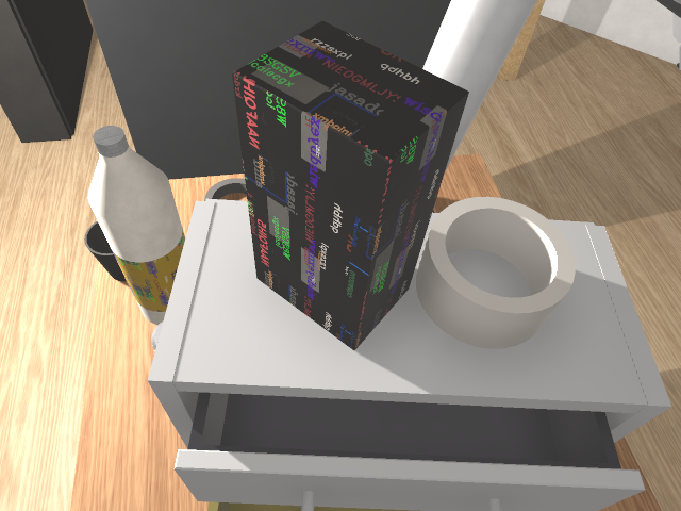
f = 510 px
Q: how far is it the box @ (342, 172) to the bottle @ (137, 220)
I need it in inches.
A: I get 15.4 in.
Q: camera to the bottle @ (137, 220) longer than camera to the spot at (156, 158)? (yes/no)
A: No
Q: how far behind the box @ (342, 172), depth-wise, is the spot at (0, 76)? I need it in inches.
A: by 65.3 in
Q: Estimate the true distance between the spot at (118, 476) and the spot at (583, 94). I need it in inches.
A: 107.3 in or so.
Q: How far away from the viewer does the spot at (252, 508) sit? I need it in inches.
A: 19.0 in from the camera.
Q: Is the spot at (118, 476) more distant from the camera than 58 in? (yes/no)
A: No
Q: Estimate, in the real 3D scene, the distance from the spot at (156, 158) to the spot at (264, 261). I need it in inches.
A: I get 39.1 in.
